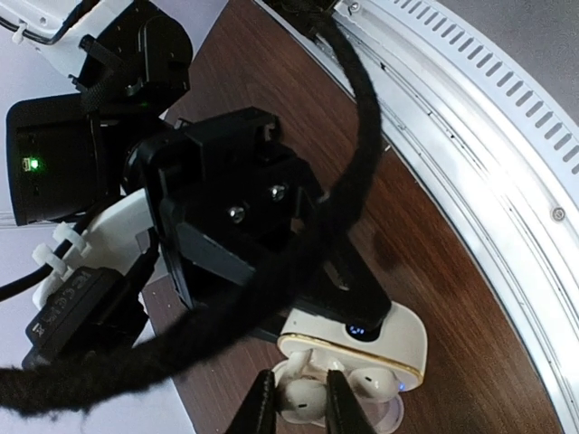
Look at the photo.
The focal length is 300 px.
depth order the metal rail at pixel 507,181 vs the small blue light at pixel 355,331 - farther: the metal rail
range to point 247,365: 412 millimetres
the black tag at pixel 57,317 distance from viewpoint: 79 millimetres
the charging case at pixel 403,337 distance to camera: 95 millimetres
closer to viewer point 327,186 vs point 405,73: point 405,73
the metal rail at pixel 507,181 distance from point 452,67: 105 millimetres
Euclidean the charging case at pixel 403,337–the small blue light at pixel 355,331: 17 millimetres
